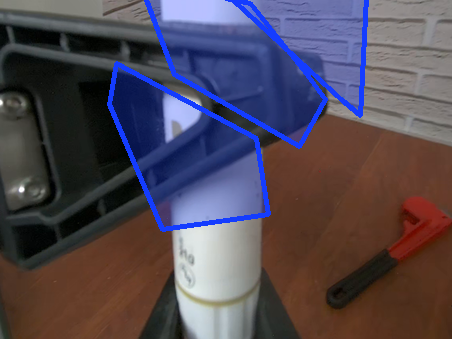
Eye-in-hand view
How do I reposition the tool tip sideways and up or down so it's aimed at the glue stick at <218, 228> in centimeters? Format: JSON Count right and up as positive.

{"right_cm": 0.1, "up_cm": 4.0}

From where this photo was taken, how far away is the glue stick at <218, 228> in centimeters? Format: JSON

{"result_cm": 6.3}

